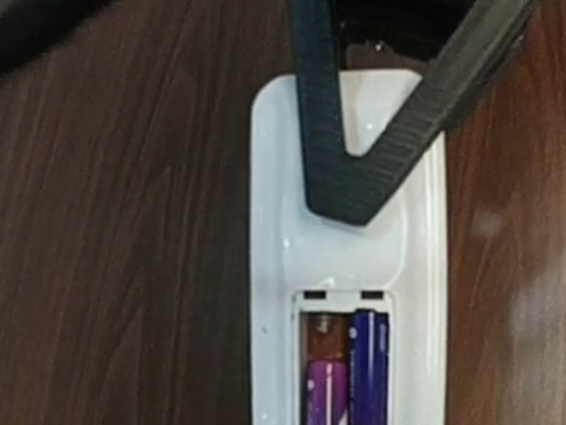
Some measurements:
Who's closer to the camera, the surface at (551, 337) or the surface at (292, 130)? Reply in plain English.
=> The surface at (292, 130) sits closer.
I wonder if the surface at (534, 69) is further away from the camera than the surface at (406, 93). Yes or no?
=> yes
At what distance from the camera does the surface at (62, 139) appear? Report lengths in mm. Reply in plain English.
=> Roughly 363 mm from the viewpoint.
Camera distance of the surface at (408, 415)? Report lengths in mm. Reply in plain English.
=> About 129 mm.
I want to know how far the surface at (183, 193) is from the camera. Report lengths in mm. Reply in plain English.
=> Depth: 314 mm.
